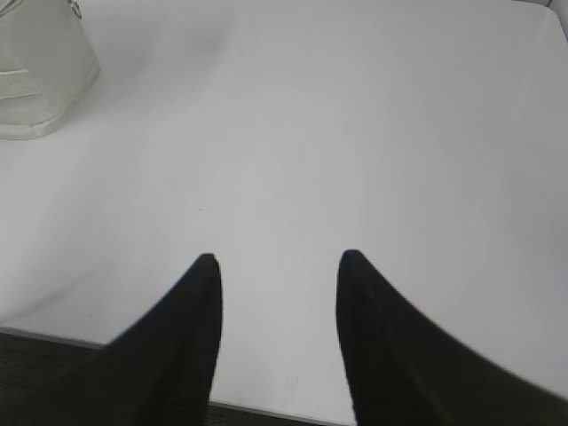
The Euclidean distance from the surface at 311,366 to the surface at 477,142 measures 29 centimetres.
Along the camera's viewing axis, the surface at 374,246 is 38 centimetres out.
From the lens, the surface at 311,366 is about 33 centimetres away.
The z-distance from the camera to the surface at 516,273 is 37 centimetres.
For the surface at 477,142 versus the surface at 327,390, closer to the camera is the surface at 327,390.
The camera is separated from the surface at 236,340 by 34 centimetres.
The picture puts the surface at 447,152 at a depth of 45 centimetres.
